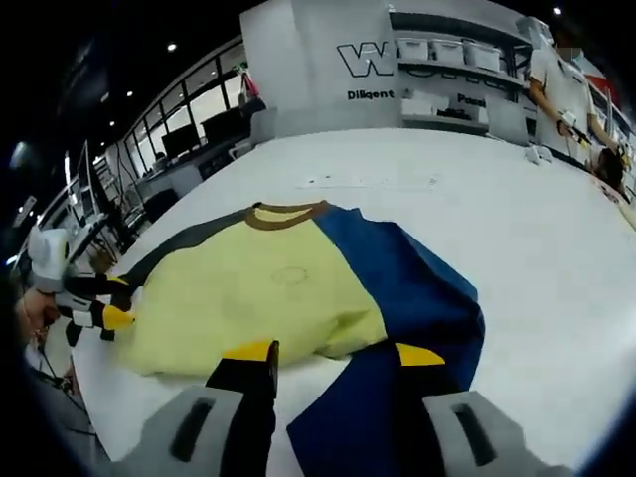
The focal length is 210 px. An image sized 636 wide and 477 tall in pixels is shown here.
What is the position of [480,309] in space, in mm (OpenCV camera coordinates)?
(114, 46, 124)

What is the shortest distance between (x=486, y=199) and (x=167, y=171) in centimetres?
269.0

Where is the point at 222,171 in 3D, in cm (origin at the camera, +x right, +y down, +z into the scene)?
(-40.2, -28.9, 66.8)

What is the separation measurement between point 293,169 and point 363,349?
44.6 centimetres

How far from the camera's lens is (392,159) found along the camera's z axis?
0.435 m

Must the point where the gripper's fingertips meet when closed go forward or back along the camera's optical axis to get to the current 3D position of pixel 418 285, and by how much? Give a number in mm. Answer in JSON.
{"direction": "forward", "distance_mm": 37}

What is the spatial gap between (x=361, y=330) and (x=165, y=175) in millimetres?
2609

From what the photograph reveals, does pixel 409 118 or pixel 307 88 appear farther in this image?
pixel 307 88

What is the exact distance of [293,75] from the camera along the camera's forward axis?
5.674ft

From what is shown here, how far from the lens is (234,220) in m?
0.324

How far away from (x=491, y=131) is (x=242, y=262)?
1.775 m

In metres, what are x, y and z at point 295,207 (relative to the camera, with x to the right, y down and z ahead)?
(-0.053, -0.064, 0.315)

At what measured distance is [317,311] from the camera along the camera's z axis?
6.46 inches

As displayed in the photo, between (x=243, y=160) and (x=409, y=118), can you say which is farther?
(x=409, y=118)

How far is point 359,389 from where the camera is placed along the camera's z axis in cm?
11.8

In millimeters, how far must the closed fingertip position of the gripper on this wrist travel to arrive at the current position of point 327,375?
39

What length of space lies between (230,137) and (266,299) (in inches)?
103.42

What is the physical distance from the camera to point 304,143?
722mm

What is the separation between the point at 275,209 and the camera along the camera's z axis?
1.069ft

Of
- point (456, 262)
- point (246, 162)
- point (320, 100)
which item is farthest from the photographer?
point (320, 100)

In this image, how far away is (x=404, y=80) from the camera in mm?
1665

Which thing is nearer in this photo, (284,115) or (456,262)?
(456,262)

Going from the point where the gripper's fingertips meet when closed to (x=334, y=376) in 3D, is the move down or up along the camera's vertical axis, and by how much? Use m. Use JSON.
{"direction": "down", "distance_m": 0.036}

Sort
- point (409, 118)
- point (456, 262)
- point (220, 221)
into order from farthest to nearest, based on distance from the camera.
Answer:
1. point (409, 118)
2. point (220, 221)
3. point (456, 262)

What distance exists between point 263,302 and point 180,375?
0.363ft

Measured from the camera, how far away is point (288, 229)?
271 millimetres

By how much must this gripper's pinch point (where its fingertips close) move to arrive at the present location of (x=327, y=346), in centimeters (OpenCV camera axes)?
(-1.3, 1.6, 1.3)
